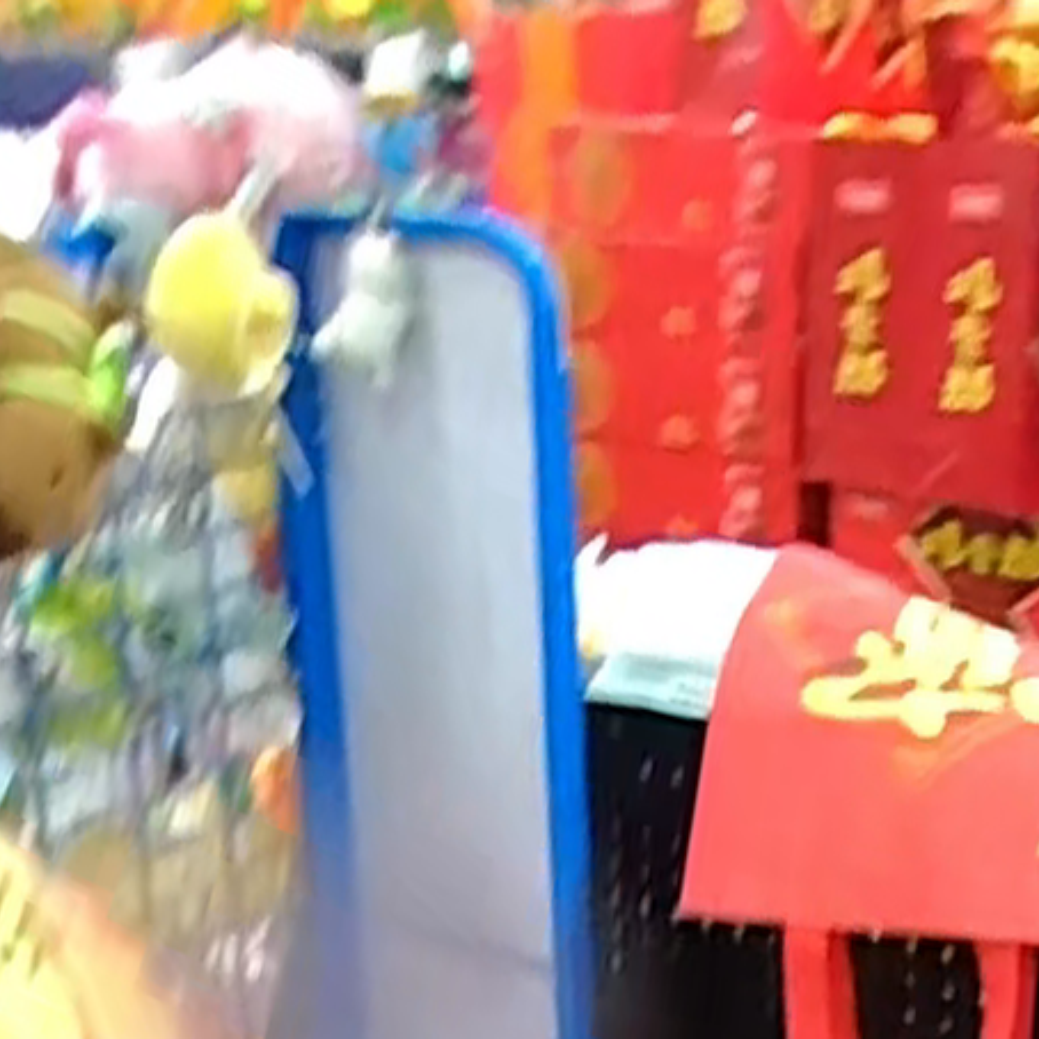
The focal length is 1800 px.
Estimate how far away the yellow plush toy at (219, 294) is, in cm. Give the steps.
Endpoints: (163, 245), (273, 382)
Physical size ≈ 9.8 cm
Size in pixels = sqrt((273 - 163)^2 + (382 - 245)^2) = 176 px
Distance = focal length * physical size / size in pixels = 1800 * 9.8 / 176 = 100.2 cm
